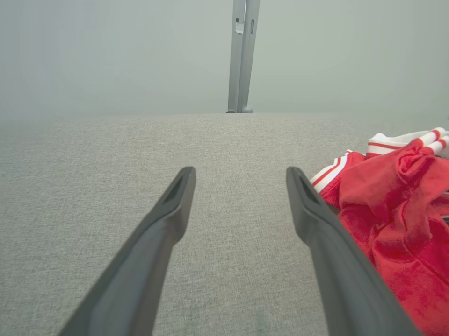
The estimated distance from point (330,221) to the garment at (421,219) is 11.1 cm.
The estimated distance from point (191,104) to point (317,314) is 66.5 cm.
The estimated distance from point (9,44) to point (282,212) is 76.9 cm.
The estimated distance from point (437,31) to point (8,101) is 136.5 cm.
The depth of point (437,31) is 69.0 cm.
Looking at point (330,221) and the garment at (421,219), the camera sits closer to point (330,221).
